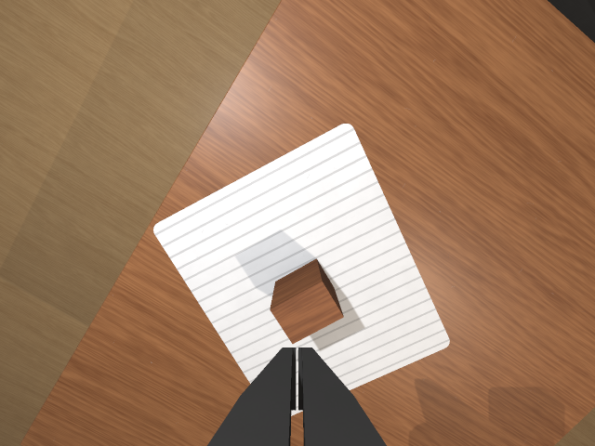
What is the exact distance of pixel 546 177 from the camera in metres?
0.429

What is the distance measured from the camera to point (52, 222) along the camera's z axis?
46.76 inches

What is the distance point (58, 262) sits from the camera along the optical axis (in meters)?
1.224

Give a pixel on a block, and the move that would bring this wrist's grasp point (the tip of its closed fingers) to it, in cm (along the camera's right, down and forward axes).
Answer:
[305,302], offset (1.1, 4.7, 23.2)

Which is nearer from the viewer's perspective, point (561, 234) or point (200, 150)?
point (200, 150)

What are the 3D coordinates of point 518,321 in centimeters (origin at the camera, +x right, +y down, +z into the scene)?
(40.9, 18.3, 47.8)

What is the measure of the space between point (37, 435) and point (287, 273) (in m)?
0.612

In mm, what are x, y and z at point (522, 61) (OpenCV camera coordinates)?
(344, -247, 395)

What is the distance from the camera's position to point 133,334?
1.572ft

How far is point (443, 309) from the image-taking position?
47.3 cm

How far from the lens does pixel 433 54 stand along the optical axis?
393 millimetres

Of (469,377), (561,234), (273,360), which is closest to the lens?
(273,360)

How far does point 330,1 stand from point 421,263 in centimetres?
43.8

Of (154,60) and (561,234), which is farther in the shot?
(154,60)

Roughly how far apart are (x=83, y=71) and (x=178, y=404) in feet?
4.297

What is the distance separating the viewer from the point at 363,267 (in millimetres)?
456

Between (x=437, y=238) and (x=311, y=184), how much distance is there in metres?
0.237

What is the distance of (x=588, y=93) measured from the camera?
40.4 cm
